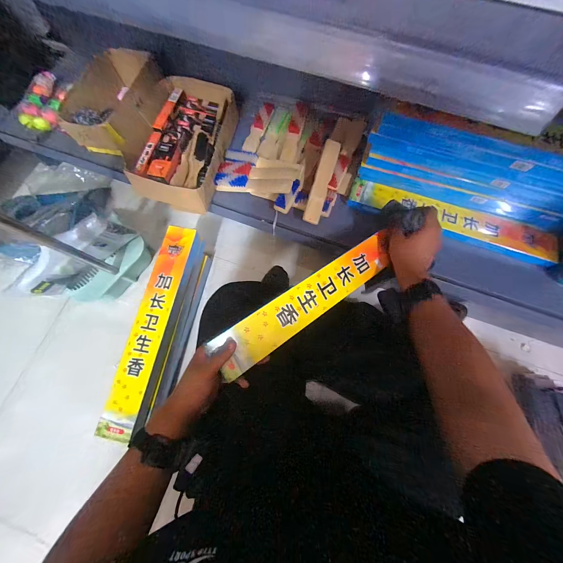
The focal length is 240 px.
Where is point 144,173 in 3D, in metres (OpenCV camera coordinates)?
(-0.326, -0.255, 0.574)

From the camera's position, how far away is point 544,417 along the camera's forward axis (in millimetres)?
564

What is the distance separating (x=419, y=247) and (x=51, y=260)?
0.80 meters

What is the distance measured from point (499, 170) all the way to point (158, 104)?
0.83 meters

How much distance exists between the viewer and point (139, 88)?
2.040ft

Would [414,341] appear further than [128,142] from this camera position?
No

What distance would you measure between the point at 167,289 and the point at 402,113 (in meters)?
0.63

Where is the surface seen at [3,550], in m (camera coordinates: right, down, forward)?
(-1.084, 1.051, 0.945)

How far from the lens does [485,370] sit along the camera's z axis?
0.35 metres

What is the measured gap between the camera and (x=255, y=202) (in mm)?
619

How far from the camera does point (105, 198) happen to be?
815 millimetres

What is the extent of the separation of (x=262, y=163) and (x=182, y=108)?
28.6 centimetres

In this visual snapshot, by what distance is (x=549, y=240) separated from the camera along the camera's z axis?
546 mm

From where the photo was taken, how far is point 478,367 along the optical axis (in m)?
0.35

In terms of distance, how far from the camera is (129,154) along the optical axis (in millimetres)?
672

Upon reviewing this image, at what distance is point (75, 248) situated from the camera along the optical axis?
0.55 m

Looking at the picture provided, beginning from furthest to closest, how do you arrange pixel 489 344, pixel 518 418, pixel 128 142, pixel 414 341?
pixel 489 344 > pixel 128 142 > pixel 414 341 > pixel 518 418

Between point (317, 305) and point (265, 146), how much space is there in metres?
0.47

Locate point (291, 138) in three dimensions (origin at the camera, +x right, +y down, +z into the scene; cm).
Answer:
(2.7, -37.9, 64.2)

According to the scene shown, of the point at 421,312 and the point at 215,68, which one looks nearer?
the point at 421,312

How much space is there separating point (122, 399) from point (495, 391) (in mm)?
667

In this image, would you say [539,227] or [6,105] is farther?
[6,105]

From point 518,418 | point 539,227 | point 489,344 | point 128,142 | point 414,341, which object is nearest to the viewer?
point 518,418
